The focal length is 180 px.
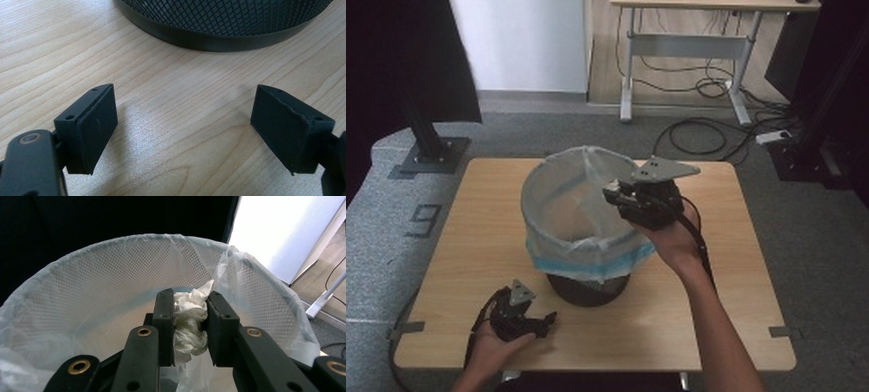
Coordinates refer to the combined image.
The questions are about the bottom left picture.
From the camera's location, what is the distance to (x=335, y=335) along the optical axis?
1297mm

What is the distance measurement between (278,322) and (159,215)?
139.1cm

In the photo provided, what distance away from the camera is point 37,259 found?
1.053 meters

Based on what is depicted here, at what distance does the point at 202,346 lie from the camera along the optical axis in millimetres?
93

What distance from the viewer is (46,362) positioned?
0.480 feet

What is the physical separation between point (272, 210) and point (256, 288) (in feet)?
5.118

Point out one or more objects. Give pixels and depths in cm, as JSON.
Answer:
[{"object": "crumpled white tissue", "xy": [189, 318], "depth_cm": 9.5}]

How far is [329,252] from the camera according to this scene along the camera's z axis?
2244mm

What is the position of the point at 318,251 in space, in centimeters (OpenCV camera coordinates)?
(138.0, -40.3, 166.4)

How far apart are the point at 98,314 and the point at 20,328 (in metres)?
0.106

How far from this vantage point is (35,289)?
147 mm

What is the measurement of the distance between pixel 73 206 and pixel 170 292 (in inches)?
46.55

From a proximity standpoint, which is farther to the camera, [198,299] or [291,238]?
[291,238]

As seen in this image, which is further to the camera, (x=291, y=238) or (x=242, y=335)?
(x=291, y=238)

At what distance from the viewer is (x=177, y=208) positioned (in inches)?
53.87

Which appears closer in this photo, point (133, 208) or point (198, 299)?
point (198, 299)

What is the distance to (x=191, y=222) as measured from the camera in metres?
1.543

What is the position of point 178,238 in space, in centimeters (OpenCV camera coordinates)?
(0.7, -7.3, 23.2)
